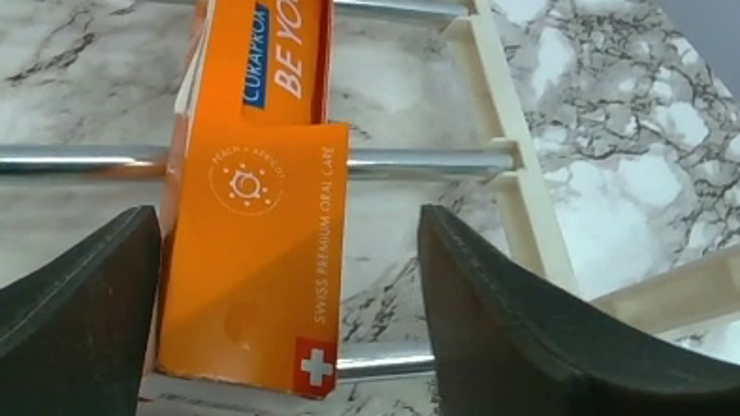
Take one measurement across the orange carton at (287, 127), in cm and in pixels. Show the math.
Physical span ≈ 3.9 cm
Opposite edges: (178, 122), (348, 131)
Span in pixels = sqrt((348 - 178)^2 + (131 - 122)^2) = 170 px
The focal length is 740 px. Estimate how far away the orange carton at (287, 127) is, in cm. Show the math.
Depth = focal length * physical span / span in pixels = 740 * 3.9 / 170 = 17.0 cm
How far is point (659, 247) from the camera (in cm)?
28.3
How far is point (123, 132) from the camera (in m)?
0.218
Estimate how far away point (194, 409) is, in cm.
19.1
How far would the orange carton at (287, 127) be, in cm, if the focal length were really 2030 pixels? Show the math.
Depth = focal length * physical span / span in pixels = 2030 * 3.9 / 170 = 46.6 cm
